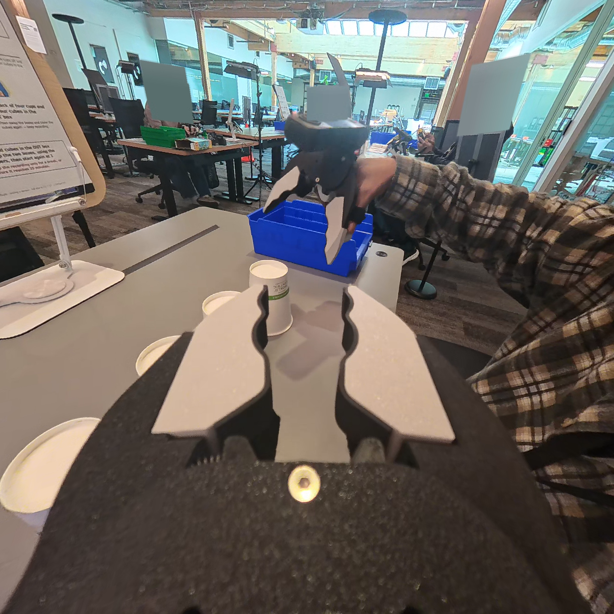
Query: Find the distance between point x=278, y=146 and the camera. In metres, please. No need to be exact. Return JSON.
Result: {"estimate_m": 3.7}
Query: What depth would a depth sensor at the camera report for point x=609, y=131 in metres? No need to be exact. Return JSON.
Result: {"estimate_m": 2.5}
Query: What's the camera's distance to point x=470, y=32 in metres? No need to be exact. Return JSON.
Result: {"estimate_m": 4.7}
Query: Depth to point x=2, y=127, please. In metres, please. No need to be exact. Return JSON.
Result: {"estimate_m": 0.4}
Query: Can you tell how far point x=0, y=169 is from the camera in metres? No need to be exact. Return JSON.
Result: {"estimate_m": 0.4}
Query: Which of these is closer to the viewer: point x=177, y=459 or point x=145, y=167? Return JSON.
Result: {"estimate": "point x=177, y=459"}
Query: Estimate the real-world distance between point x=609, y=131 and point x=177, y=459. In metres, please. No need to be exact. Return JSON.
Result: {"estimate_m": 4.3}
